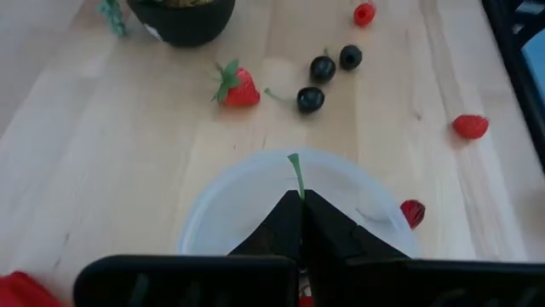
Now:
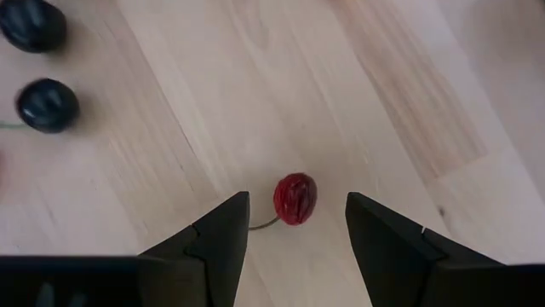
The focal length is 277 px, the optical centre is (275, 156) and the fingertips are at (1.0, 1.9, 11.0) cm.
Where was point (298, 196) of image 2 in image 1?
[416, 212]
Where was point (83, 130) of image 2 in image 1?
[310, 121]
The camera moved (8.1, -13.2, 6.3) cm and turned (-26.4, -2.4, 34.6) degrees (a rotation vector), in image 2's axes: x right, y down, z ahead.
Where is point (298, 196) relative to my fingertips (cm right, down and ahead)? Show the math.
In image 1: (416, 212)
Lens distortion: small
Corrected for the turn = (416, 212) rotated by (26.4, 2.4, -34.6) degrees = (411, -17)
Shift in y = -17 - 196 = -213 px
Pixels from centre = -17 - 156 = -173 px
Depth = (focal length * move down - pixels from centre * move ahead) / shift = (277 * (-13.2) - (-173) * 6.3) / (-213) = (-3656.4 - (-1089.9)) / (-213) = -2566.5 / (-213) = 12.0 cm
Right of the camera = (x - centre x) * depth / focal length = (298 - 275) * 12.0 / 277 = 1.0 cm
Down from the camera = (y - centre y) * depth / focal length = (196 - 156) * 12.0 / 277 = 1.7 cm
Offset = (right, down, depth) - fingertips = (1.0, 1.7, 12.0) - (1.0, 1.9, 11.0) = (0.0, -0.2, 1.0) cm
Between the fingers? maybe
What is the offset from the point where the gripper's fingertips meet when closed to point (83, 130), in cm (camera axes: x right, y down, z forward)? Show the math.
In image 1: (310, 121)
Lens distortion: small
Corrected for the turn = (310, 121) rotated by (26.4, 2.4, -34.6) degrees = (255, -42)
Shift in x = 255 - 83 = 172 px
Pixels from centre = 255 - 275 = -20 px
Depth = (focal length * move right - pixels from centre * move ahead) / shift = (277 * 8.1 - (-20) * 6.3) / 172 = (2243.7 - (-126)) / 172 = 2369.7 / 172 = 13.8 cm
Right of the camera = (x - centre x) * depth / focal length = (83 - 275) * 13.8 / 277 = -9.6 cm
Down from the camera = (y - centre y) * depth / focal length = (130 - 156) * 13.8 / 277 = -1.3 cm
Offset = (right, down, depth) - fingertips = (-9.6, -1.3, 13.8) - (1.0, 1.9, 11.0) = (-10.6, -3.2, 2.8) cm
Between the fingers? no
